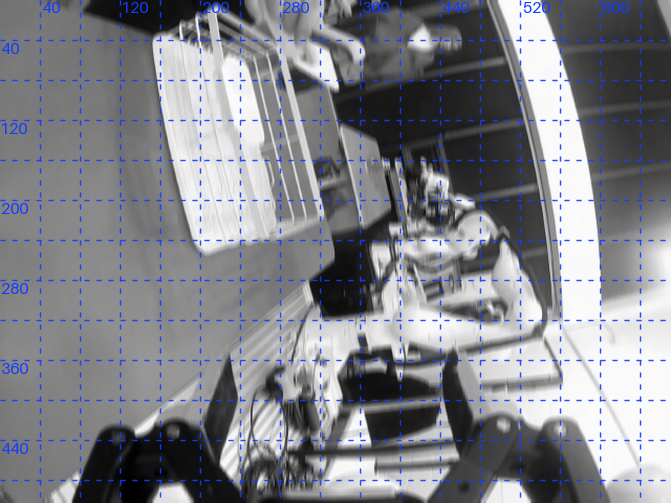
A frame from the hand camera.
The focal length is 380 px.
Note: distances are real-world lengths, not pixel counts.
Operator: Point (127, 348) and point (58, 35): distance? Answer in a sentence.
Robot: The vector from point (127, 348) to point (58, 35) has a length of 0.45 m.
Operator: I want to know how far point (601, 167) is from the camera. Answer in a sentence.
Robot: Point (601, 167) has a depth from the camera of 3.94 m.
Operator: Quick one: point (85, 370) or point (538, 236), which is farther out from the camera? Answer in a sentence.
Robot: Of point (538, 236) and point (85, 370), the one sitting further away is point (538, 236).
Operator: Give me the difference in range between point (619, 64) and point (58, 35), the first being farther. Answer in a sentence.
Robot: From the camera, point (619, 64) is more distant than point (58, 35) by 3.12 m.
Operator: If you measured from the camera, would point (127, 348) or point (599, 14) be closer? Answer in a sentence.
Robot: In this photo, of point (127, 348) and point (599, 14), the one closer to the camera is point (127, 348).
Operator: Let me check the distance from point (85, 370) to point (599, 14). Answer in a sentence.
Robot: The vector from point (85, 370) to point (599, 14) has a length of 5.88 m.
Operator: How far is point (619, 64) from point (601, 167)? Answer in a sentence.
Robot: In the real scene, point (619, 64) and point (601, 167) are separated by 1.47 m, point to point.
